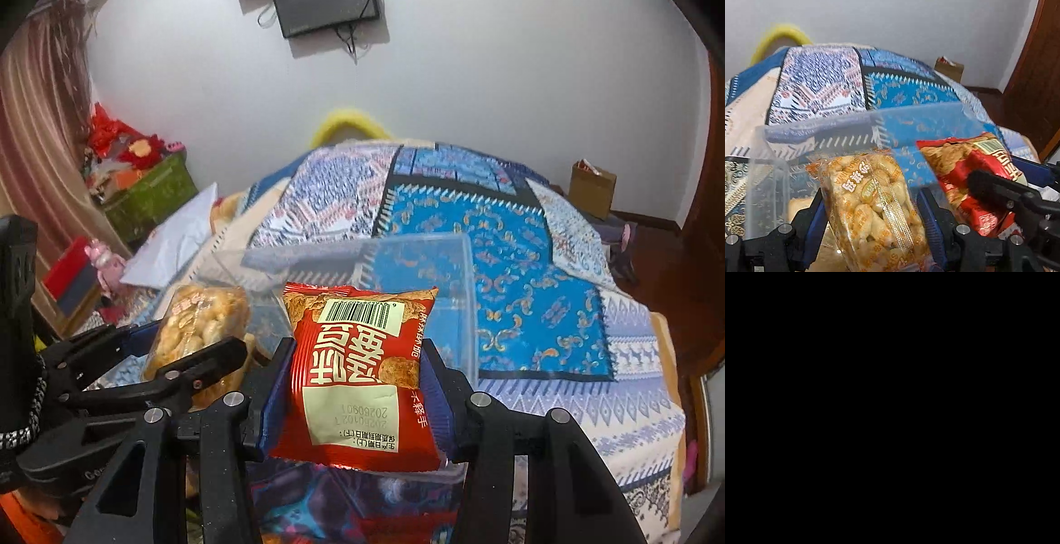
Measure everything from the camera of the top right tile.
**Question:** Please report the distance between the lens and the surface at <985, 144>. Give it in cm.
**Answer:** 13.3cm

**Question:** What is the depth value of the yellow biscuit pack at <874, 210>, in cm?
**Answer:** 9.3cm

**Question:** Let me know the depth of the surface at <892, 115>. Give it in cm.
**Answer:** 29.3cm

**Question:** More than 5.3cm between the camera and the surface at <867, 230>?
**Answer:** yep

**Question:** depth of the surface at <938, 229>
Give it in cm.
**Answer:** 7.8cm

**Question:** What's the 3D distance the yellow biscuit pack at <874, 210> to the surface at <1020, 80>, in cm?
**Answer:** 214.6cm

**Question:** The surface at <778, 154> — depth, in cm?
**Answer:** 22.8cm

